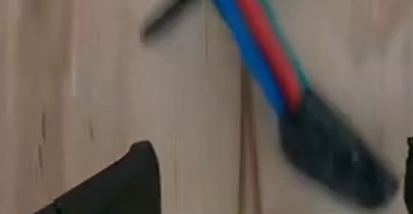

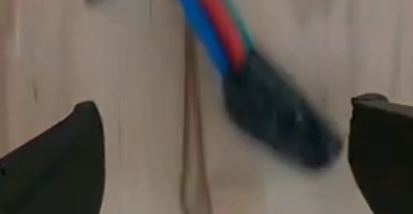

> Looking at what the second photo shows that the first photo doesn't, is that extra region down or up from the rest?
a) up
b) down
b
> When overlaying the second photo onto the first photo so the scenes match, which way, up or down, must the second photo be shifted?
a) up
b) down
b
